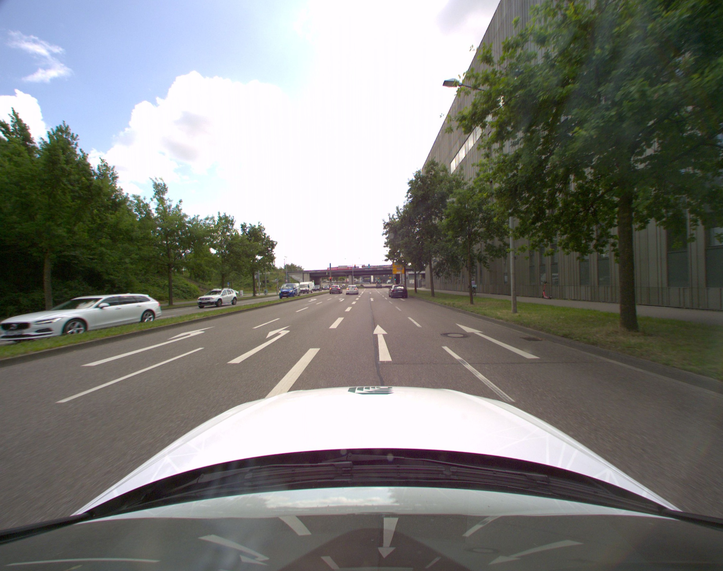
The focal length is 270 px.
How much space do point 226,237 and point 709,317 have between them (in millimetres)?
39470

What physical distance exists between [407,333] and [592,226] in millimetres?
8258

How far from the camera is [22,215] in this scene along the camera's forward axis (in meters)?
16.5

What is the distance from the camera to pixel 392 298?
92.7 feet

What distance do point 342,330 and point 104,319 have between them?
29.8 feet

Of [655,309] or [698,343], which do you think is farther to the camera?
[655,309]

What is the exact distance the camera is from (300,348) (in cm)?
654

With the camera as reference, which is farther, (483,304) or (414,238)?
(414,238)

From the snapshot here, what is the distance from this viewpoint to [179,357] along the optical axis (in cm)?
588

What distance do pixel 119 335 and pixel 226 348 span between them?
12.9 feet

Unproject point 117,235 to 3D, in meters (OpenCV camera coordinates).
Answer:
(-17.95, -3.42, 19.48)

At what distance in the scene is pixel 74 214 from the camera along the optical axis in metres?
16.0

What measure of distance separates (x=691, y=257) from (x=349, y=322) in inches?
551

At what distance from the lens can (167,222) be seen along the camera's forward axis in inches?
974

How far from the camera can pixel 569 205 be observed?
9.05 metres

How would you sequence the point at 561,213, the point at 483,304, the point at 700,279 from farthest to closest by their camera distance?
the point at 483,304 → the point at 700,279 → the point at 561,213

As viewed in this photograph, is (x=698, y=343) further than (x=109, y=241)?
No

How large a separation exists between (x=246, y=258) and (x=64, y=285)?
2232cm

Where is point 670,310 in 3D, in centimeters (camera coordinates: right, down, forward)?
(1217, 103, 1081)

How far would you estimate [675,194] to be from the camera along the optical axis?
8.25 m

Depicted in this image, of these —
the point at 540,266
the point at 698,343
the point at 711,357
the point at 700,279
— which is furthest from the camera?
the point at 540,266

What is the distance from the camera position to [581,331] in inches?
275

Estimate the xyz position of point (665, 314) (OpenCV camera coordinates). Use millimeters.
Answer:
(10815, 1097, 9798)
